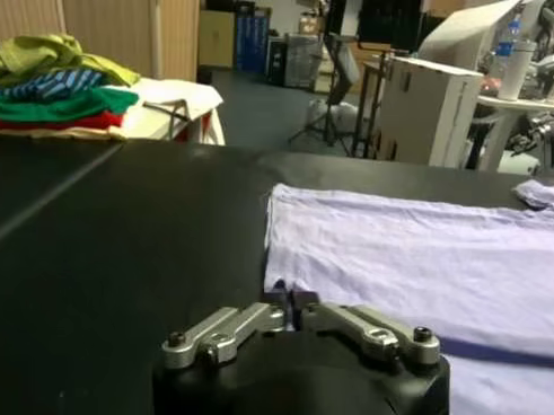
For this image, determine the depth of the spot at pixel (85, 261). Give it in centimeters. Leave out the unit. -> 30.6
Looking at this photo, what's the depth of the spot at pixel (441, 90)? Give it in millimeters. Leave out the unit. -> 1242
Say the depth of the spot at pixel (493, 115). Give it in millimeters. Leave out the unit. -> 1328
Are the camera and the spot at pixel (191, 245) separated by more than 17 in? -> No
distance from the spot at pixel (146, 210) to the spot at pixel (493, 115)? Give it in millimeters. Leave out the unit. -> 1351
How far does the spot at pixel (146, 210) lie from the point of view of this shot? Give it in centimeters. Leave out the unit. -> 39.2
